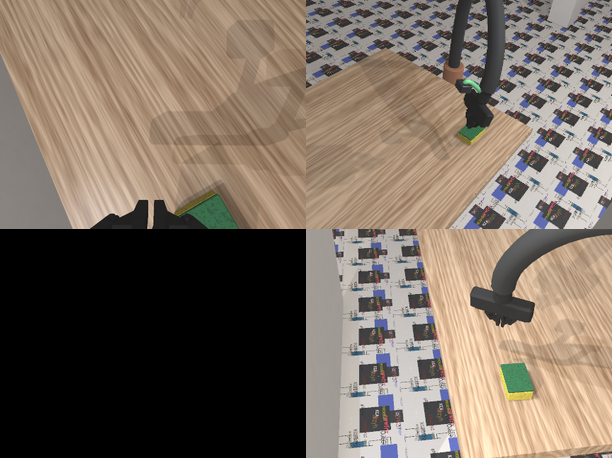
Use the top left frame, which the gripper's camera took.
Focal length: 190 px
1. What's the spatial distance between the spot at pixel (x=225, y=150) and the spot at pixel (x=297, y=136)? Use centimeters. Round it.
Just about 10 centimeters.
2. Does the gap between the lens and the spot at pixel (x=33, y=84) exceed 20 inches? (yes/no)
no
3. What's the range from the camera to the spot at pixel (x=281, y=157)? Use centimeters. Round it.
Estimated at 25 centimeters.
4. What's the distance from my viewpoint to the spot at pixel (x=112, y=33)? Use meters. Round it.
It's 0.31 meters away.
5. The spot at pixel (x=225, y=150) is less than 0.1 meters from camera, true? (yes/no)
no
